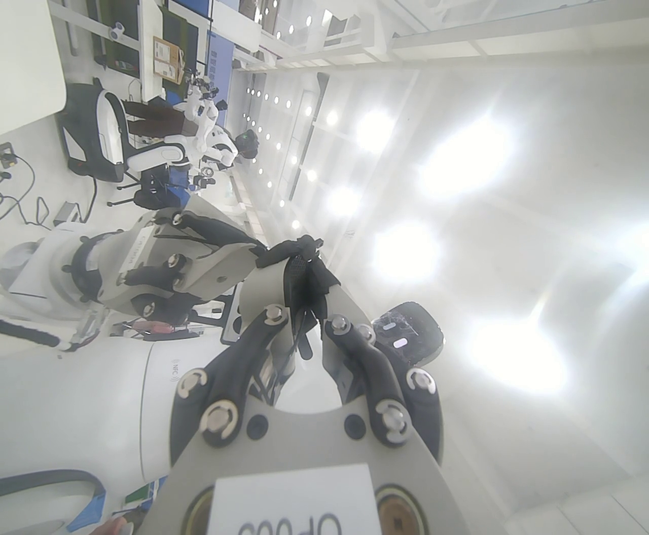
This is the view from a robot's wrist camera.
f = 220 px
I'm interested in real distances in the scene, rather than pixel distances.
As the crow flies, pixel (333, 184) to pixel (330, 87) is 1.97 m.
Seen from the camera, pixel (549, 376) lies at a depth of 1.54 m.
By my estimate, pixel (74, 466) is 0.24 m from the camera.
